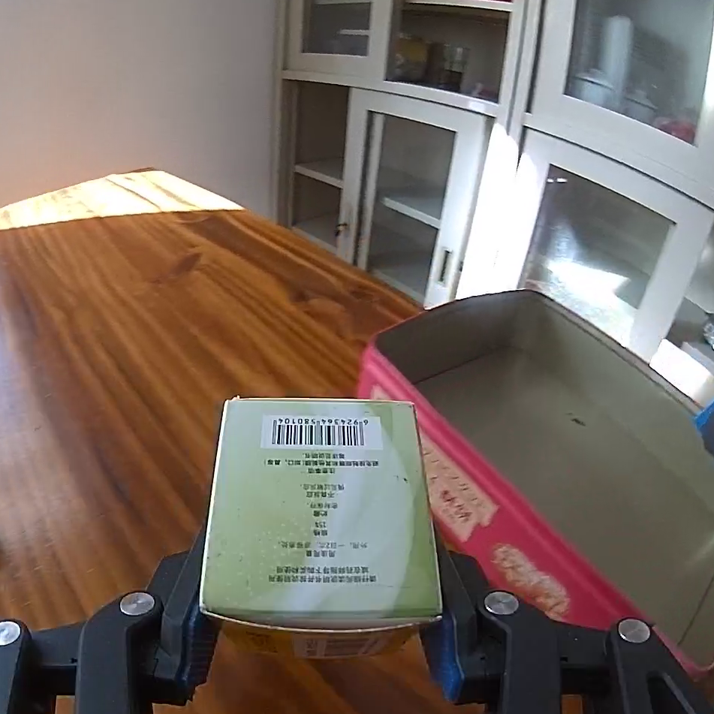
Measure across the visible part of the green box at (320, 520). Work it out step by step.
Physical size ≈ 4.4 cm
Edge pixels: (207, 520), (432, 520)
Size in the image = 432 − 207 = 225 px
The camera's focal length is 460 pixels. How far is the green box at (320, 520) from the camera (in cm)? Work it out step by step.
Depth = focal length × physical size ÷ size in the image = 460 × 4.4 ÷ 225 = 9.0 cm
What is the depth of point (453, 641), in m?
0.070
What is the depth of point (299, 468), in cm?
9.4
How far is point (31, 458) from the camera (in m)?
0.239
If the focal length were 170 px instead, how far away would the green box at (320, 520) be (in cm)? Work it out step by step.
Depth = focal length × physical size ÷ size in the image = 170 × 4.4 ÷ 225 = 3.3 cm
